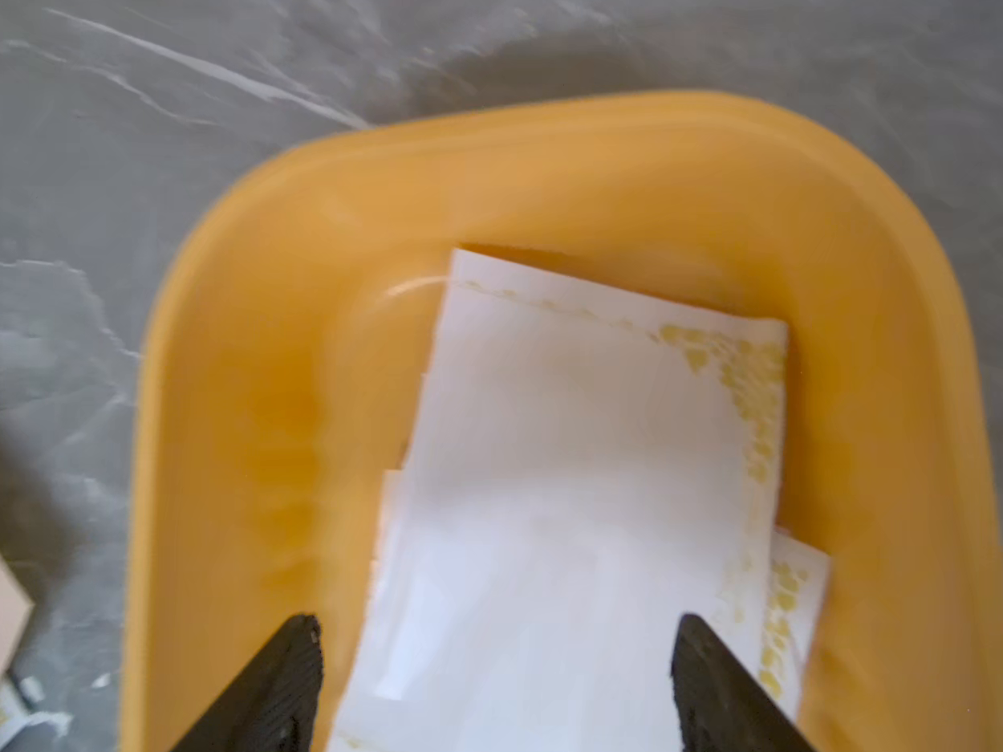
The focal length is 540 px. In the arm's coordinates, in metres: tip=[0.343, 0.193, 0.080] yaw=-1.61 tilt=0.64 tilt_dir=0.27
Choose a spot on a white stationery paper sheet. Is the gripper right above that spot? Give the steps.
White stationery paper sheet: at (558, 596)
Spot straight below the gripper: (527, 572)
Error right in the image ≈ 0.008 m
Error up in the image ≈ -0.006 m
Image right, in the arm's axes = (cos(yaw), sin(yaw)) = (cos(-1.61), sin(-1.61)) = (-0.039, -0.999)
Image up, in the arm's axes = (-sin(yaw), cos(yaw)) = (0.999, -0.039)
Move = error right · image right + error up · image up = 0.008 · (-0.039, -0.999) + (-0.006) · (0.999, -0.039) = (-0.006, -0.008) m
New position = tip + move = (0.343, 0.193) + (-0.006, -0.008) = (0.337, 0.185) m
Distance to move = √((-0.006)² + (-0.008)²) = 0.010 m
Lined up (within 0.02 m)? 0.010 < 0.02, so yes
